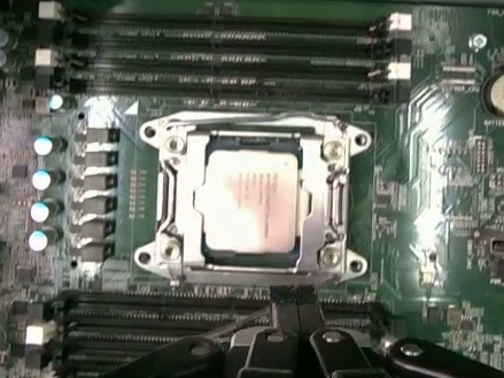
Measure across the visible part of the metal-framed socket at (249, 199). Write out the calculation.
True span ~ 8.2 cm
Edges: (158, 196), (347, 203)
Span in the image = sqrt((347 - 158)**2 + (203 - 196)**2) = 189 px
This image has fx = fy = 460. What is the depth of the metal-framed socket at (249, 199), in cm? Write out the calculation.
Depth = focal length * true span / span in the image = 460 * 8.2 / 189 = 20.0 cm
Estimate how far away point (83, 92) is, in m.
0.203
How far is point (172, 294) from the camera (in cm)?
20.1
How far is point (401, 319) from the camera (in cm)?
18.5
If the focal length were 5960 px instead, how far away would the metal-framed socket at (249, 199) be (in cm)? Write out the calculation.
Depth = focal length * true span / span in the image = 5960 * 8.2 / 189 = 258.6 cm
